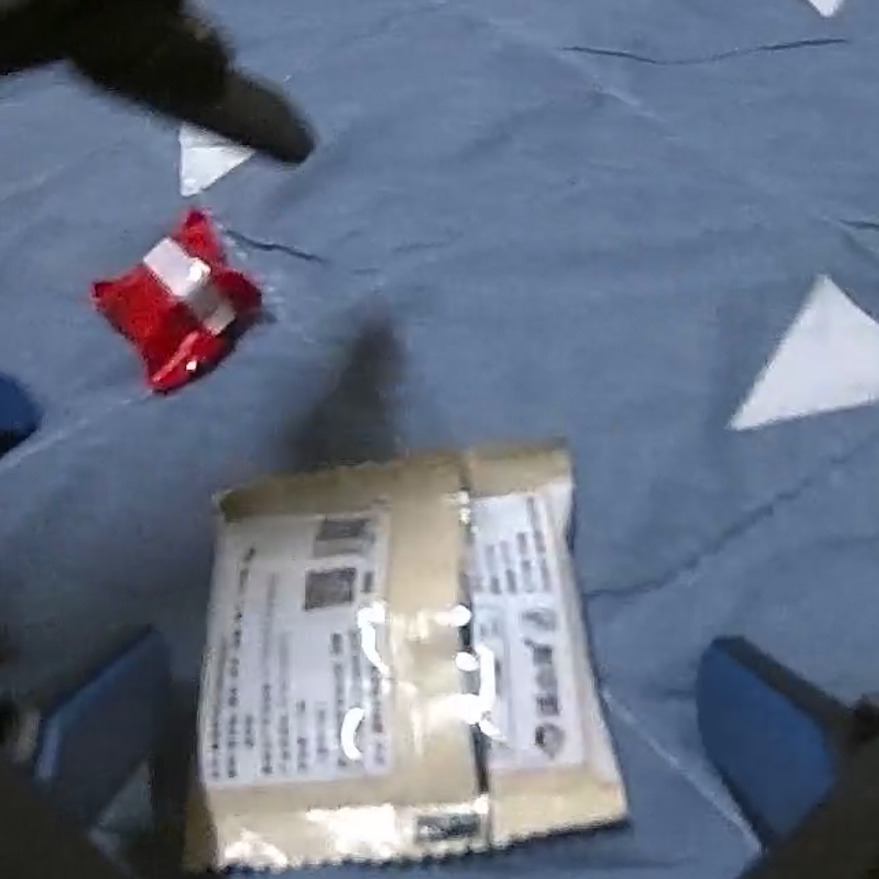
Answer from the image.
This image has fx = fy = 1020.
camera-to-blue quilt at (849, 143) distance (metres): 0.230
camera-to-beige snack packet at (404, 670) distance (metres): 0.156
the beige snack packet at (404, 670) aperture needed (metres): 0.065
